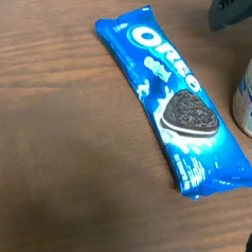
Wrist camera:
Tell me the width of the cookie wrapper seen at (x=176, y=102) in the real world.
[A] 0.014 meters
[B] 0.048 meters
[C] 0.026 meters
B
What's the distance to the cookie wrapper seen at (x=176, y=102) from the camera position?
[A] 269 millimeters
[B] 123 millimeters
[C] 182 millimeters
A
